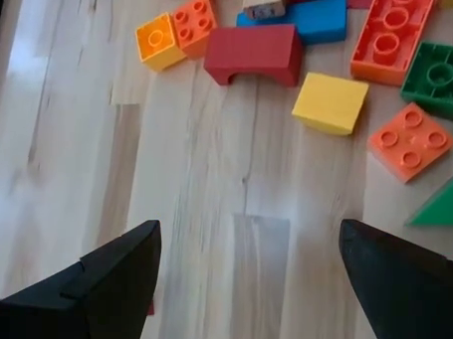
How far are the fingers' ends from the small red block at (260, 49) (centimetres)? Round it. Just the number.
14
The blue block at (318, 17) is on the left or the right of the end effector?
right
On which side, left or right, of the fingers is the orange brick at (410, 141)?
right
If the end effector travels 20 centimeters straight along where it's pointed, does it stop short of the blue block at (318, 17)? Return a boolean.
False
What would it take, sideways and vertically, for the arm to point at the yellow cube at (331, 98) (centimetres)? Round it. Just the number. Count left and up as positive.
-6, +3
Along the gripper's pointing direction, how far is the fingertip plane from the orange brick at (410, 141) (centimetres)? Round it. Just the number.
8
